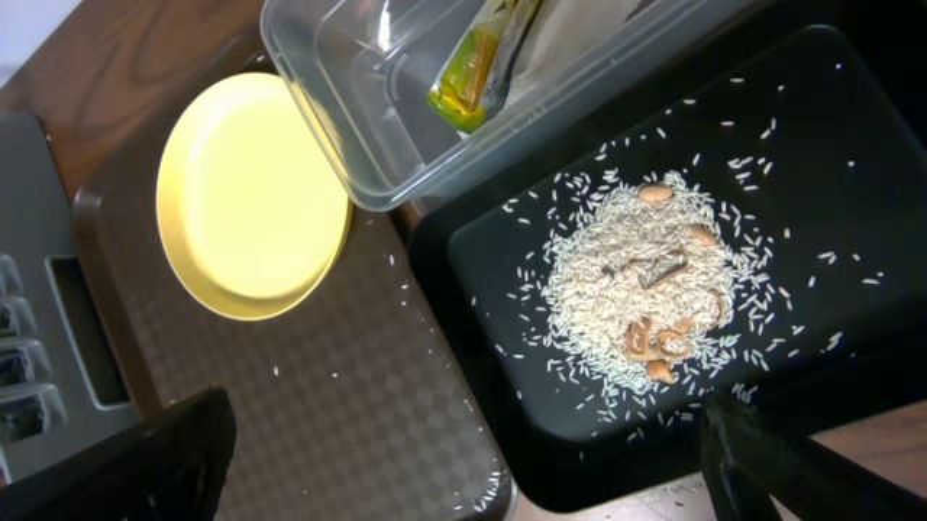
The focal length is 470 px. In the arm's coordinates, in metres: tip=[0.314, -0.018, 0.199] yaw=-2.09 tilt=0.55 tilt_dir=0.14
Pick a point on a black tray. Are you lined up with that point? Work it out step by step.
Black tray: at (850, 209)
Spot straight below the gripper: (578, 315)
Gap right in the picture ≈ 0.135 m
Gap up in the picture ≈ 0.061 m
Picture right, in the arm's axes = (cos(yaw), sin(yaw)) = (cos(-2.09), sin(-2.09)) = (-0.496, -0.868)
Picture up, in the arm's axes = (-sin(yaw), cos(yaw)) = (0.868, -0.496)
Move = gap right × picture right + gap up × picture up = 0.135 × (-0.496, -0.868) + 0.061 × (0.868, -0.496) = (-0.014, -0.147) m
New position = tip + move = (0.314, -0.018) + (-0.014, -0.147) = (0.300, -0.165) m
Length of the move = √((-0.014)² + (-0.147)²) = 0.148 m
Lined up (within 0.02 m)? 0.148 ≥ 0.02, so no
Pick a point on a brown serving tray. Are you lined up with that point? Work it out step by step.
Brown serving tray: at (365, 446)
Spot straight below the gripper: (578, 315)
Gap right in the picture ≈ -0.150 m
Gap up in the picture ≈ -0.104 m
Picture right, in the arm's axes = (cos(yaw), sin(yaw)) = (cos(-2.09), sin(-2.09)) = (-0.496, -0.868)
Picture up, in the arm's axes = (-sin(yaw), cos(yaw)) = (0.868, -0.496)
Move = gap right × picture right + gap up × picture up = -0.150 × (-0.496, -0.868) + (-0.104) × (0.868, -0.496) = (-0.016, 0.182) m
New position = tip + move = (0.314, -0.018) + (-0.016, 0.182) = (0.298, 0.164) m
Length of the move = √((-0.016)² + 0.182²) = 0.183 m
Lined up (within 0.02 m)? 0.183 ≥ 0.02, so no
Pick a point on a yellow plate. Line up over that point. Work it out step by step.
Yellow plate: at (252, 197)
Spot straight below the gripper: (578, 315)
Gap right in the picture ≈ -0.251 m
Gap up in the picture ≈ 0.081 m
Picture right, in the arm's axes = (cos(yaw), sin(yaw)) = (cos(-2.09), sin(-2.09)) = (-0.496, -0.868)
Picture up, in the arm's axes = (-sin(yaw), cos(yaw)) = (0.868, -0.496)
Move = gap right × picture right + gap up × picture up = -0.251 × (-0.496, -0.868) + 0.081 × (0.868, -0.496) = (0.195, 0.178) m
New position = tip + move = (0.314, -0.018) + (0.195, 0.178) = (0.509, 0.160) m
Length of the move = √(0.195² + 0.178²) = 0.264 m
Already lined up (within 0.02 m)? 0.264 ≥ 0.02, so no
